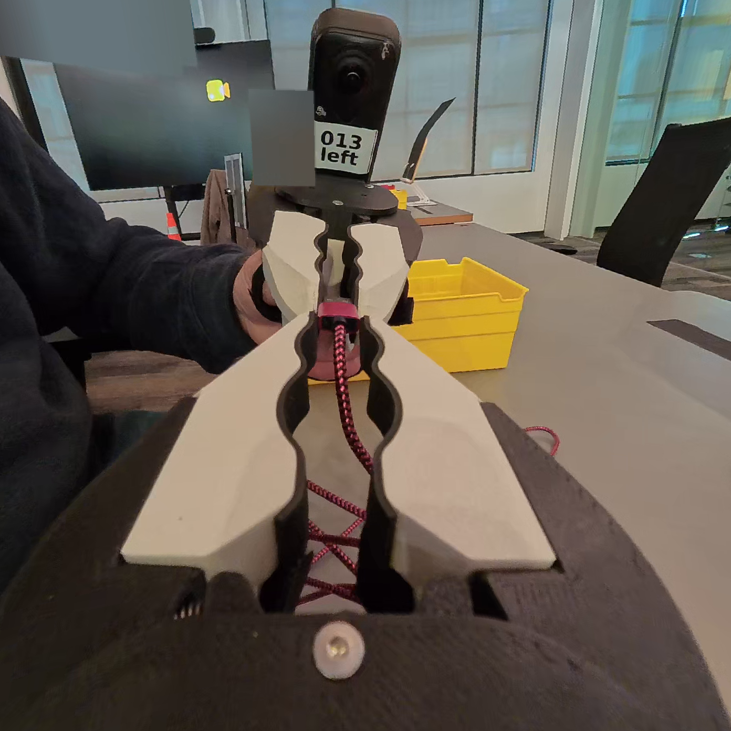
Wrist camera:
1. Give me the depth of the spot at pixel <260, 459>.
It's about 78 mm away.
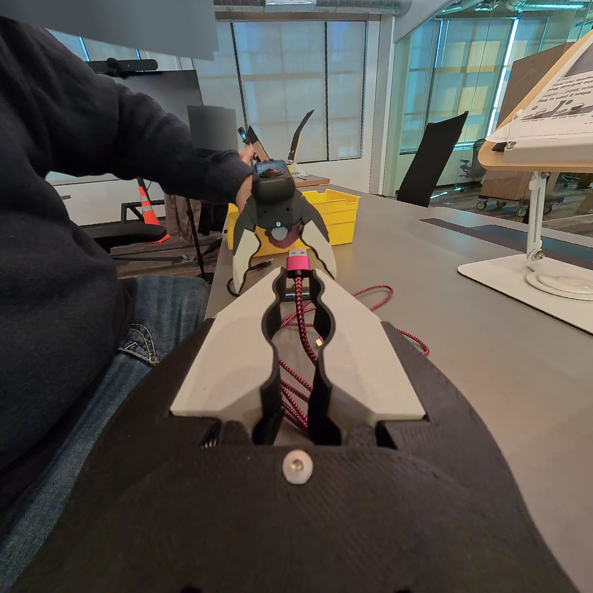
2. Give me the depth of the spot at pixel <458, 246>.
It's about 515 mm away.
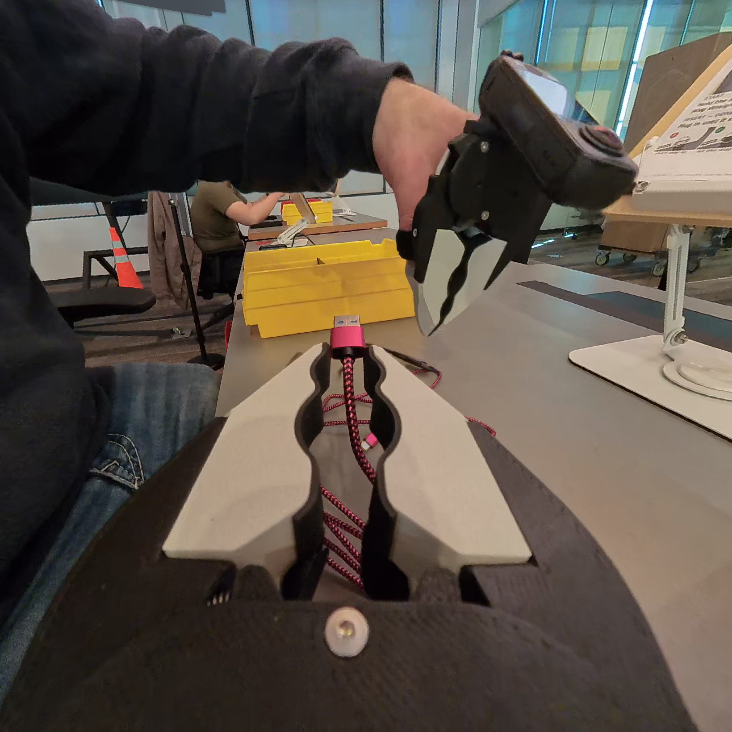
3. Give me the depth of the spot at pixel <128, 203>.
It's about 3171 mm away.
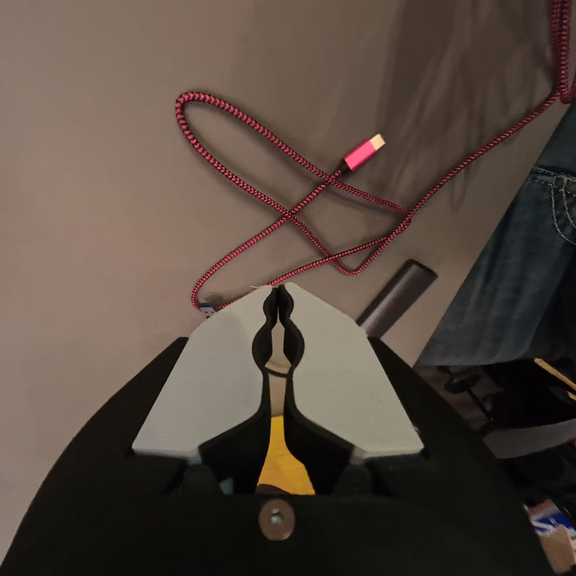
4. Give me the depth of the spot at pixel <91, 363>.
It's about 239 mm away.
